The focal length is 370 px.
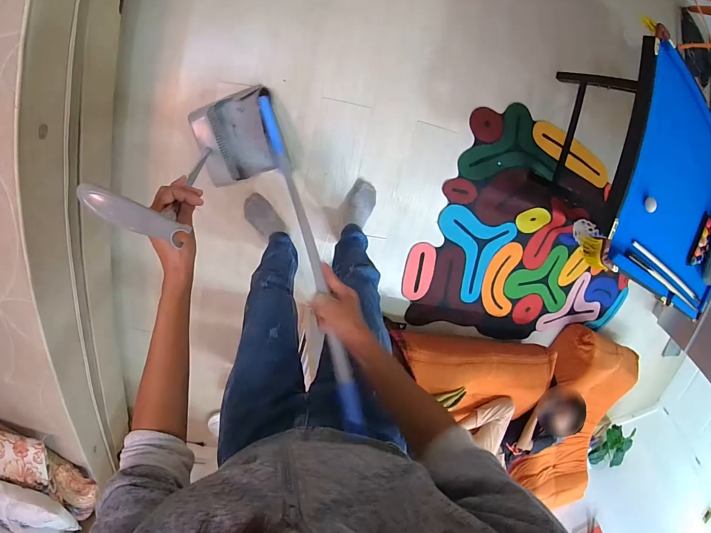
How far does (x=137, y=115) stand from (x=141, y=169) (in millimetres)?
171

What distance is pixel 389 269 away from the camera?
1234mm

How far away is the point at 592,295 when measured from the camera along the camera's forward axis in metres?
1.43

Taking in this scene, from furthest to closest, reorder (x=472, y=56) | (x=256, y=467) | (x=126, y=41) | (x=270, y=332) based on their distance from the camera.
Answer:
1. (x=472, y=56)
2. (x=126, y=41)
3. (x=270, y=332)
4. (x=256, y=467)

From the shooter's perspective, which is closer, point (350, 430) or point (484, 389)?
point (350, 430)

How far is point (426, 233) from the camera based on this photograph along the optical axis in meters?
1.19

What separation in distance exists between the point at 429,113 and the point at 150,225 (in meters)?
0.92

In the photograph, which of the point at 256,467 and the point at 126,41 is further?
the point at 126,41

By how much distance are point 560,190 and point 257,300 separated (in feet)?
3.53

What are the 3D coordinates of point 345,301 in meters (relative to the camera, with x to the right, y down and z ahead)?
(-0.014, 0.049, 0.520)

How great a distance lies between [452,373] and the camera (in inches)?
46.54

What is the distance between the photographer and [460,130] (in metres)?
1.04

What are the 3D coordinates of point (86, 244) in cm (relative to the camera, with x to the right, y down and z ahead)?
(-69.9, -5.7, 76.7)

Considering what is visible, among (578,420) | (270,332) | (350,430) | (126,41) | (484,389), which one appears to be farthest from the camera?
(578,420)

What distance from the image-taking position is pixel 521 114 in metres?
1.03

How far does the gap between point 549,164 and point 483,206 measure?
0.994 ft

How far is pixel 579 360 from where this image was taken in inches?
51.12

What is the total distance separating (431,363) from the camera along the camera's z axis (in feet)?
3.81

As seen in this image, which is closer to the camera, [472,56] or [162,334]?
[162,334]

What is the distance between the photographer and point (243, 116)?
0.90m

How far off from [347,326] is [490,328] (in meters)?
1.09

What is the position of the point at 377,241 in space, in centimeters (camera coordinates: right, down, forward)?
(7.1, -8.1, 118.3)

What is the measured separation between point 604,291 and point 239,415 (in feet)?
5.51
